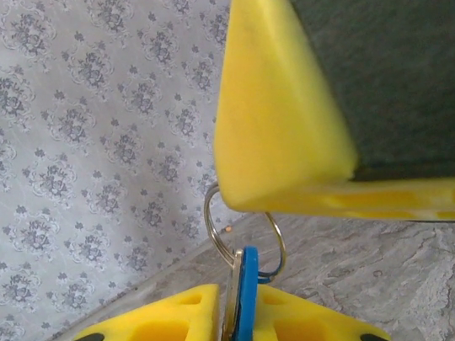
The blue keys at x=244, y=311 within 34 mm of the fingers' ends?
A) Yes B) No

A

